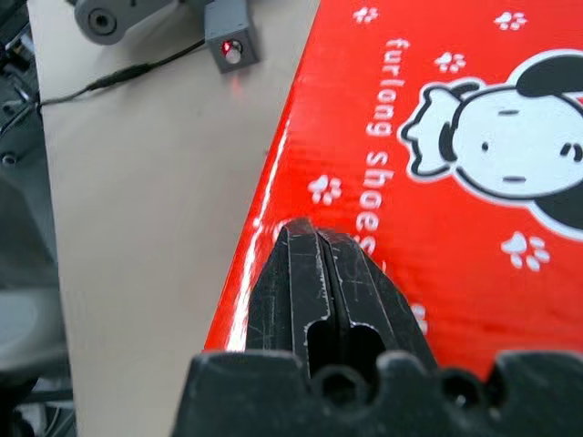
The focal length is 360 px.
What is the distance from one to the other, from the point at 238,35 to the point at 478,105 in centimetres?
22.5

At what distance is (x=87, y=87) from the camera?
34.0cm

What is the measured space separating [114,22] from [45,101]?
127mm

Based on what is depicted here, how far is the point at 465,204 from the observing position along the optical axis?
107 mm

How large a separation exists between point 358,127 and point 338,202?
32 mm

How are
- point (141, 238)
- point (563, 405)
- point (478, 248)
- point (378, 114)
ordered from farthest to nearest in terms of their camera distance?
1. point (141, 238)
2. point (378, 114)
3. point (478, 248)
4. point (563, 405)

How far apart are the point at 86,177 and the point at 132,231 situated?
8.1cm

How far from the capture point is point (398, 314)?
2.65 inches

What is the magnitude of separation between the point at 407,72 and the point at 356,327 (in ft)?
0.374

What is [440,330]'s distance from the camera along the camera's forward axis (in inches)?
3.39

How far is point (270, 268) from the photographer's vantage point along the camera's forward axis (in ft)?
0.248

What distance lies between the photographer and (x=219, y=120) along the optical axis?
11.19 inches

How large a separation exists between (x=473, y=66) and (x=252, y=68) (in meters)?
0.214

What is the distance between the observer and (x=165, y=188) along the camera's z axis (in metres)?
0.259

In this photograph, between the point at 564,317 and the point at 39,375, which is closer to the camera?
the point at 564,317

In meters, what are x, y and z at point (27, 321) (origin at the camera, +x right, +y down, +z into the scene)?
(-0.234, 0.093, 0.319)

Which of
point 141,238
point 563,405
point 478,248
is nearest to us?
point 563,405

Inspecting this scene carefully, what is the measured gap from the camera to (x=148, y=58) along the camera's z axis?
357mm

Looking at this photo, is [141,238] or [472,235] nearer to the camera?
[472,235]

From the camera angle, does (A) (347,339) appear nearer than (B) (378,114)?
Yes

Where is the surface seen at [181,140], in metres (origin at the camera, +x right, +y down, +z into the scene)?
(-0.083, -0.061, 0.282)

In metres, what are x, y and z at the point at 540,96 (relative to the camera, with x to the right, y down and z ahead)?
(0.084, -0.040, 0.119)

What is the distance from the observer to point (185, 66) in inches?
13.25
